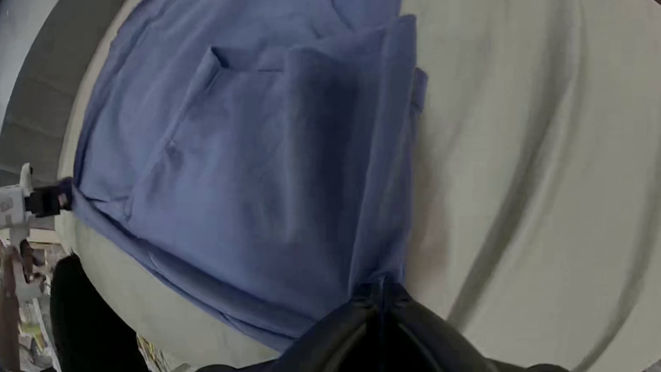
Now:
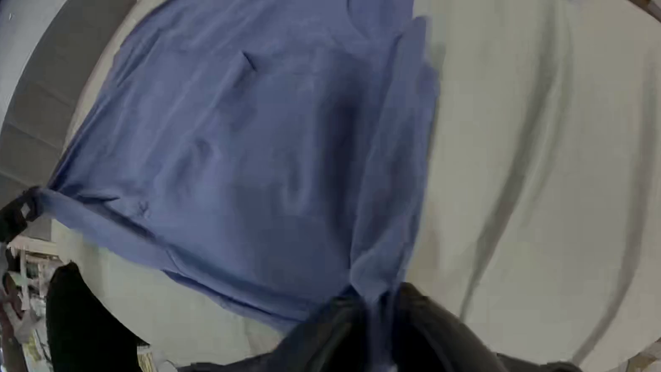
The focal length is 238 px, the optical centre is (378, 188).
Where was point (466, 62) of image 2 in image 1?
[466, 54]
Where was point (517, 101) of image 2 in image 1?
[523, 101]
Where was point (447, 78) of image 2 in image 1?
[443, 73]
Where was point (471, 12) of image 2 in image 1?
out of view
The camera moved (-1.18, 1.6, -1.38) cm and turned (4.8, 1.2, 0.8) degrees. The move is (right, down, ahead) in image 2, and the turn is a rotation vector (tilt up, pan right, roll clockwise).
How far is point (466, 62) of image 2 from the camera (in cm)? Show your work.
Match in image 1: (466, 54)
Lens distortion: too large to triangulate
Depth ~ 13.9 cm
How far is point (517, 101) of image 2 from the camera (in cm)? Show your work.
Match in image 1: (523, 101)
Lens distortion: too large to triangulate
Depth ~ 13.0 cm
